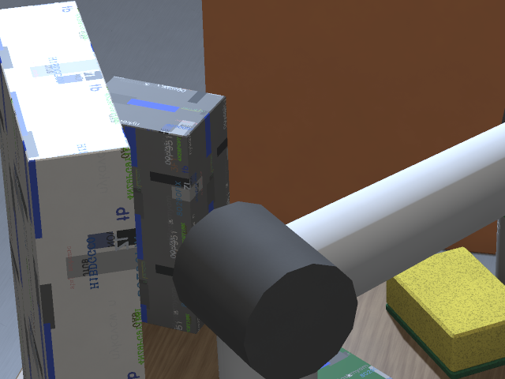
Tell me how far into the scene pixel [245, 205] sits, measured from the camera. Reply in plain English.
Around 3.3 feet.
How far into the scene is pixel [87, 35], counting from the camera? Reply in plain English.
Pixel [87, 35] sits about 4.2 feet away.
How far does pixel [503, 238] lie from the point of view of this shot? Reply in plain English.
Close to 4.9 feet.
Looking at this photo, what's the depth of pixel [417, 324]? Reply in plain English.
Around 4.9 feet.
Tell me the distance from the viewpoint to pixel [31, 365]. Reply in plain English.
4.4 feet.
